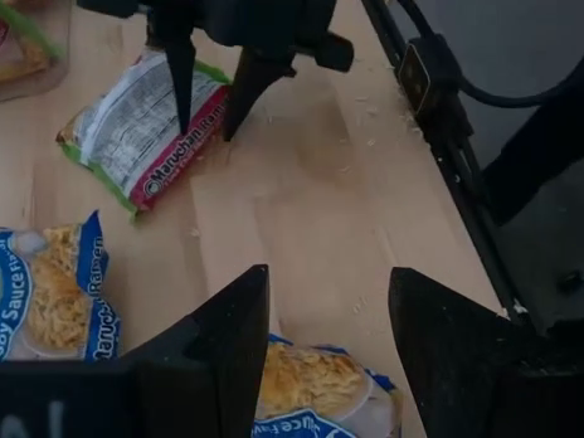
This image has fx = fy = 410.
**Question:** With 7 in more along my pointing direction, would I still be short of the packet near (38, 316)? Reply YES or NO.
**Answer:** NO

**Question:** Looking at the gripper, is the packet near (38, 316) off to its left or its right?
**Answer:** left

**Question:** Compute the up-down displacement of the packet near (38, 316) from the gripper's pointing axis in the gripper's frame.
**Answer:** down by 3.7 in

